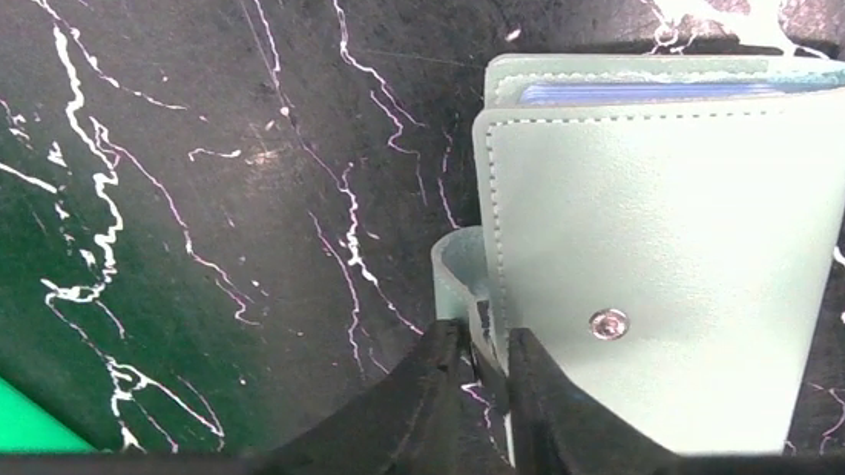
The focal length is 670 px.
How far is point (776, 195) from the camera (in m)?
0.134
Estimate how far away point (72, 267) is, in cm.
17.9
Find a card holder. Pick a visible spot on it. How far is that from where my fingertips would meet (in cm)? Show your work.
Where the fingertips would meet: at (480, 341), depth ≈ 14.9 cm
Card holder: at (667, 163), depth ≈ 13.0 cm
Forward = object depth - fingertip depth = 13.0 - 14.9 = -1.9 cm
Right of the fingertips ≈ 3.7 cm
Down from the fingertips ≈ -3.7 cm
Distance = √(forward² + right² + down²) = √((-1.9)² + 3.7² + (-3.7)²) = 5.6 cm
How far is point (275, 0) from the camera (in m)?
0.137
